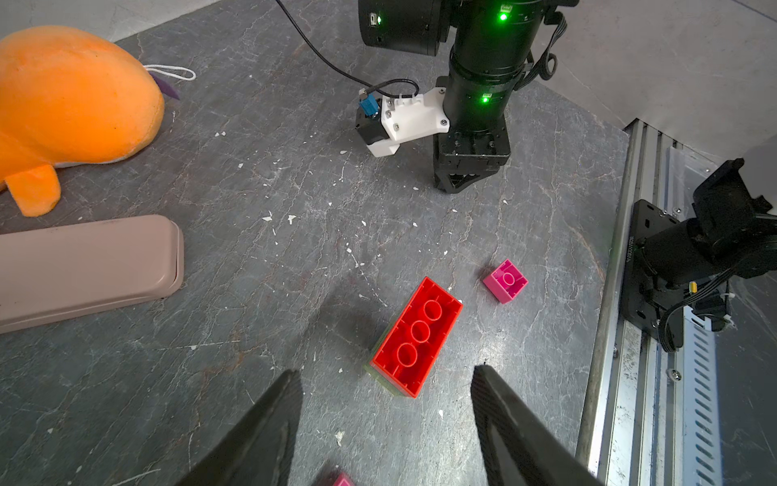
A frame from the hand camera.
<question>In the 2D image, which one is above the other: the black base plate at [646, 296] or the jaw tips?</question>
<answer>In the 2D image, the black base plate at [646, 296] is above the jaw tips.</answer>
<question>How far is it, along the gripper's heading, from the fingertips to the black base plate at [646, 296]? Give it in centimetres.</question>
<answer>About 19.7 cm, forward only.</answer>
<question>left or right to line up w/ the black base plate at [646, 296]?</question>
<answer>Right, judging by the image.</answer>
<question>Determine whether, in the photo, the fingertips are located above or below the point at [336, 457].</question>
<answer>In the photo, the fingertips are above the point at [336, 457].</answer>
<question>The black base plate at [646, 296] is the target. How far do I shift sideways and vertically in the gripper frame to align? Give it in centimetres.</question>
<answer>Shift 31.2 cm right and 12.4 cm down.</answer>
